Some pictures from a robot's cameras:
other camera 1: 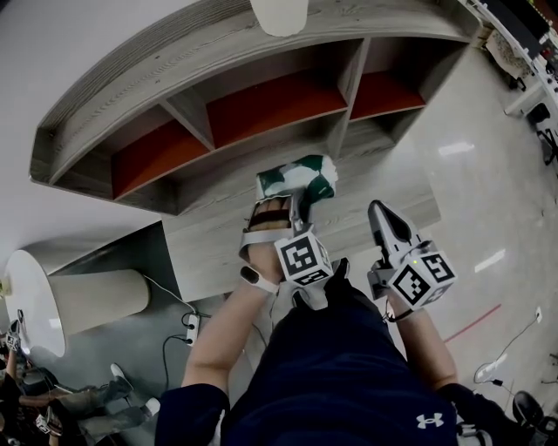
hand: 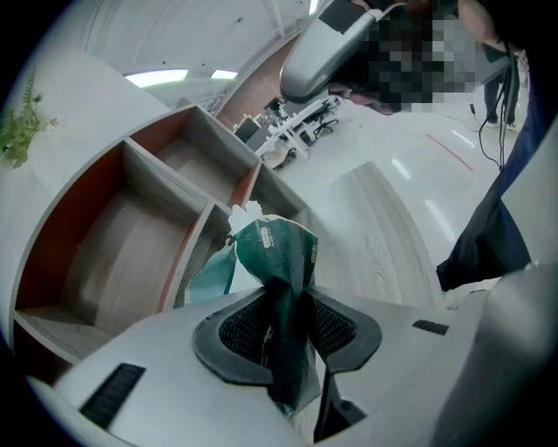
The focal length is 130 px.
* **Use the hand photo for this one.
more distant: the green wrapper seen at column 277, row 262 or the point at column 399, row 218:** point at column 399, row 218
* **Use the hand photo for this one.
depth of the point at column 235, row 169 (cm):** 46.0
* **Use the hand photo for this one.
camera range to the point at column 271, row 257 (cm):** 10.3
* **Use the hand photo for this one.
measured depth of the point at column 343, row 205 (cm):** 44.8
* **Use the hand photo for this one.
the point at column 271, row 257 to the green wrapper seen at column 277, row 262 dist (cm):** 0.6
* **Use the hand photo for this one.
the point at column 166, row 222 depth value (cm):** 25.4
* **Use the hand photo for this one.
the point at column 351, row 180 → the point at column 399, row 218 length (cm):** 25.5
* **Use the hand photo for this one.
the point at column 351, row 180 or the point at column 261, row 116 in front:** point at column 351, row 180
